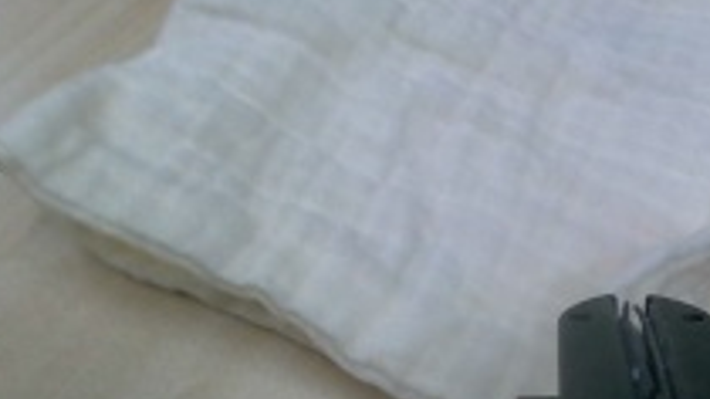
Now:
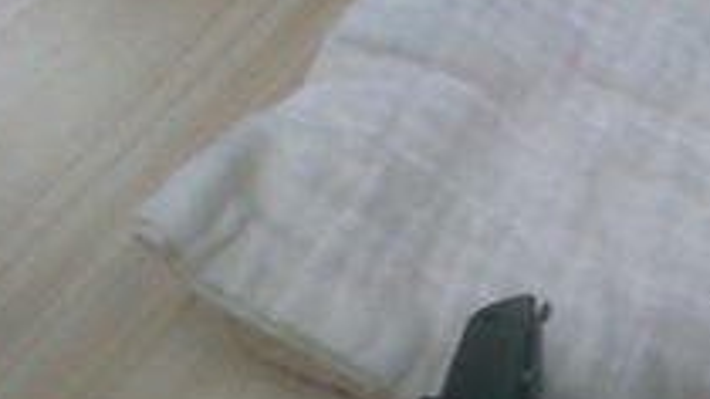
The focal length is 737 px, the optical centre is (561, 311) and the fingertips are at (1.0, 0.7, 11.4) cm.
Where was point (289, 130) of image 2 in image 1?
[132, 75]
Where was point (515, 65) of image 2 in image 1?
[338, 27]
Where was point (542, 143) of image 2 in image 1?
[361, 90]
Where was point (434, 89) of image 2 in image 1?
[266, 45]
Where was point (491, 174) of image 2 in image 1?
[315, 113]
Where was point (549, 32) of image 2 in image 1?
[371, 2]
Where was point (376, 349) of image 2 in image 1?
[201, 242]
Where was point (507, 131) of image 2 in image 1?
[331, 80]
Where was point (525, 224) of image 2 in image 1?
[344, 153]
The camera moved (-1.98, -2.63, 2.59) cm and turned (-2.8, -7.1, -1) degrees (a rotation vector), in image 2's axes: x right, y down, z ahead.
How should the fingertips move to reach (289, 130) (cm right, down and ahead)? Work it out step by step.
Same point in image 1: (132, 75)
Lens distortion: small
Without the rotation = (132, 75) rotated by (2.8, 7.1, 1) degrees = (245, 44)
Disparity in y = 44 - 130 = -86 px
Pixels from centre = 44 - 311 = -267 px
Depth = (focal length * move down - pixels from centre * move ahead) / disparity = (737 * (-2.63) - (-267) * 2.59) / (-86) = (-1938.31 - (-691.53)) / (-86) = -1246.78 / (-86) = 14.5 cm
Right of the camera = (x - centre x) * depth / focal length = (289 - 561) * 14.5 / 737 = -5.4 cm
Down from the camera = (y - centre y) * depth / focal length = (130 - 311) * 14.5 / 737 = -3.6 cm
From the fingertips = (right, down, depth) - fingertips = (-5.4, -3.6, 14.5) - (1.0, 0.7, 11.4) = (-6.4, -4.3, 3.1) cm
If I closed now, would that point be between the fingertips? no
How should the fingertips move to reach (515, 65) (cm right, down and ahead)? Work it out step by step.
Same point in image 1: (338, 27)
Lens distortion: small
Without the rotation = (338, 27) rotated by (2.8, 7.1, 1) degrees = (436, -9)
Disparity in x = 436 - 515 = -79 px
Pixels from centre = 436 - 561 = -125 px
Depth = (focal length * move right - pixels from centre * move ahead) / disparity = (737 * (-1.98) - (-125) * 2.59) / (-79) = (-1459.26 - (-323.75)) / (-79) = -1135.51 / (-79) = 14.4 cm
Right of the camera = (x - centre x) * depth / focal length = (515 - 561) * 14.4 / 737 = -0.9 cm
Down from the camera = (y - centre y) * depth / focal length = (65 - 311) * 14.4 / 737 = -4.8 cm
From the fingertips = (right, down, depth) - fingertips = (-0.9, -4.8, 14.4) - (1.0, 0.7, 11.4) = (-1.9, -5.5, 3.0) cm
If I closed now, would that point be between the fingertips? no
